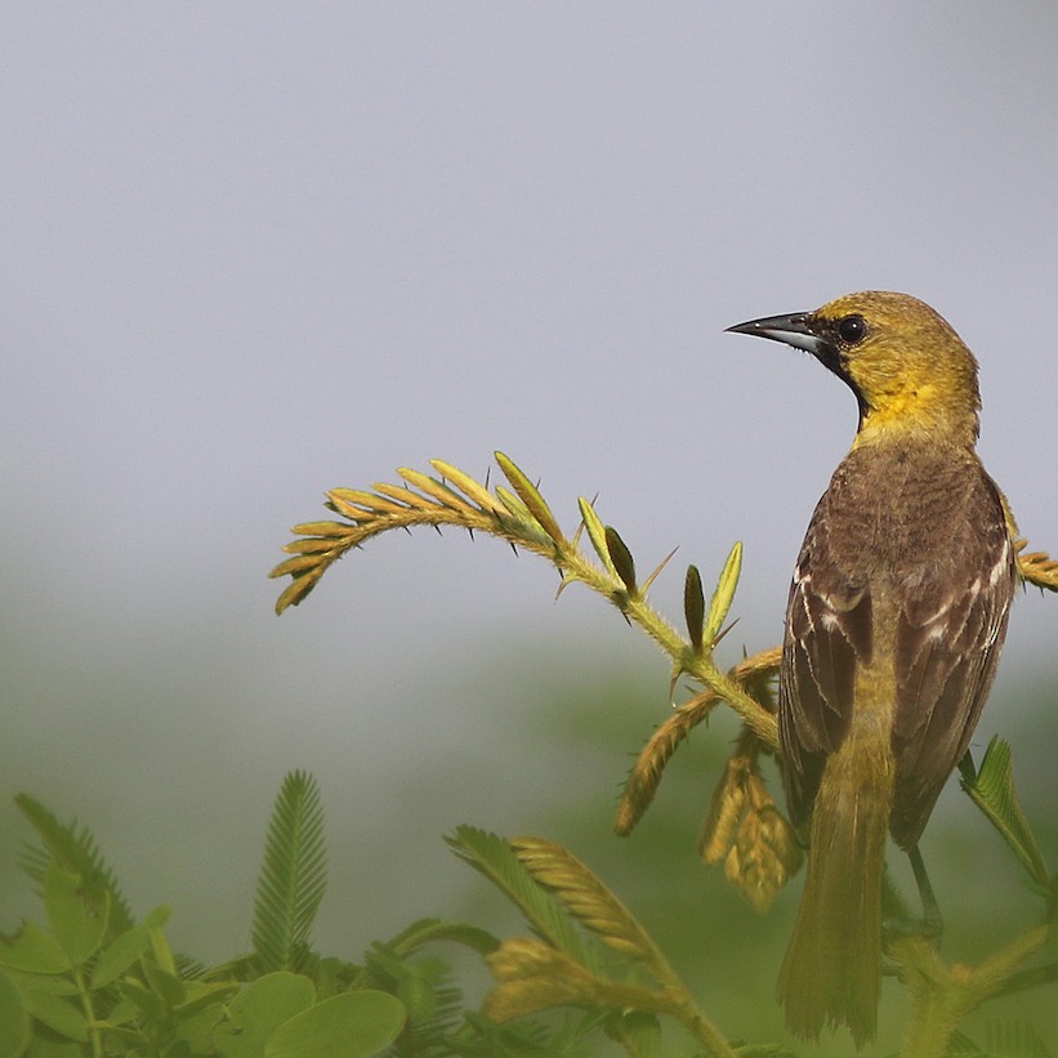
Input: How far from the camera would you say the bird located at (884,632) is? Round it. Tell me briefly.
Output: About 0.57 m from the camera.
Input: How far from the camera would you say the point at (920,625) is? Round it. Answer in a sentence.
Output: It's 0.57 m away.
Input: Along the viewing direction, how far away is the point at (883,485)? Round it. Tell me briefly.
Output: 0.64 m.
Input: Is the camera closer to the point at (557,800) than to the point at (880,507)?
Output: Yes
